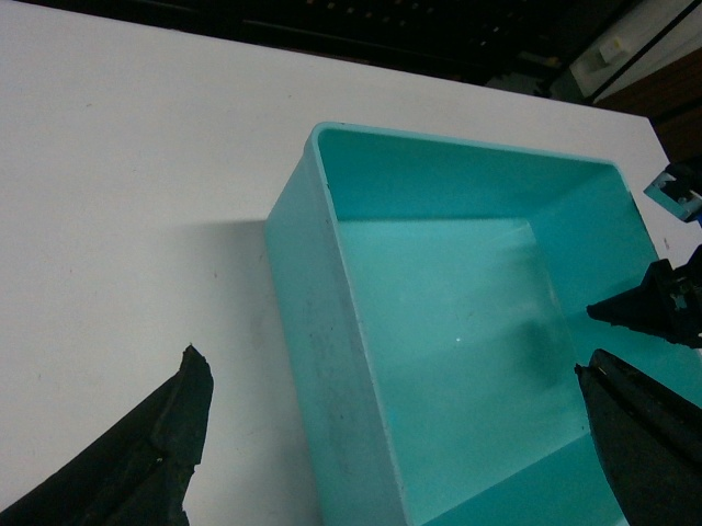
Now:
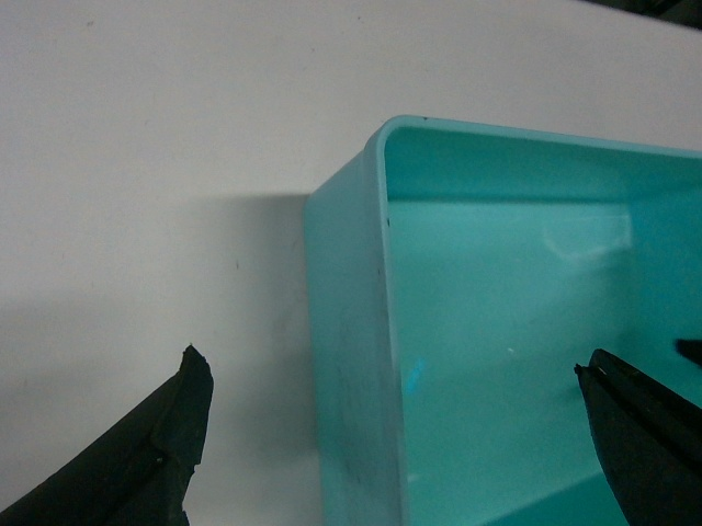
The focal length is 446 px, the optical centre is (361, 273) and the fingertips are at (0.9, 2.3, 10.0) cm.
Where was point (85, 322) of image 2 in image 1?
[89, 324]
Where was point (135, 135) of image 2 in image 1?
[123, 179]
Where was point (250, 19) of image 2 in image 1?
[208, 99]
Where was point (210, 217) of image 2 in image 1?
[187, 239]
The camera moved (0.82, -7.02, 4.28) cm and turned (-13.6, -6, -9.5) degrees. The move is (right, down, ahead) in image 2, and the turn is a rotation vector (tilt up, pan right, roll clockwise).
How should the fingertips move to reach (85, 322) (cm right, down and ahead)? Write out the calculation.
In image 1: (89, 324)
Lens distortion: small
With the camera's turn undone = (89, 324) rotated by (13.6, 6, 9.5) degrees = (151, 178)
Disparity in y = 178 − 322 = -144 px
Pixels from centre = 178 − 273 = -95 px
Depth = (focal length × move down − pixels from centre × move ahead) / disparity = (446 × (-7.02) − (-95) × 4.28) / (-144) = (-3130.92 − (-406.6)) / (-144) = -2724.32 / (-144) = 18.9 cm
Right of the camera = (x − centre x) × depth / focal length = (85 − 361) × 18.9 / 446 = -11.7 cm
Down from the camera = (y − centre y) × depth / focal length = (322 − 273) × 18.9 / 446 = 2.1 cm
Offset = (right, down, depth) − fingertips = (-11.7, 2.1, 18.9) − (0.9, 2.3, 10.0) = (-12.6, -0.2, 8.9) cm
If I closed now, would that point be between the fingertips? no
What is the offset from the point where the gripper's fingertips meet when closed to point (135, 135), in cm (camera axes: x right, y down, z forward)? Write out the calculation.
In image 1: (123, 179)
Lens distortion: small
With the camera's turn undone = (123, 179) rotated by (13.6, 6, 9.5) degrees = (190, 31)
Disparity in y = 31 − 135 = -104 px
Pixels from centre = 31 − 273 = -242 px
Depth = (focal length × move down − pixels from centre × move ahead) / disparity = (446 × (-7.02) − (-242) × 4.28) / (-104) = (-3130.92 − (-1035.76)) / (-104) = -2095.16 / (-104) = 20.1 cm
Right of the camera = (x − centre x) × depth / focal length = (135 − 361) × 20.1 / 446 = -10.2 cm
Down from the camera = (y − centre y) × depth / focal length = (135 − 273) × 20.1 / 446 = -6.2 cm
Offset = (right, down, depth) − fingertips = (-10.2, -6.2, 20.1) − (0.9, 2.3, 10.0) = (-11.1, -8.5, 10.1) cm
If I closed now, would that point be between the fingertips? no
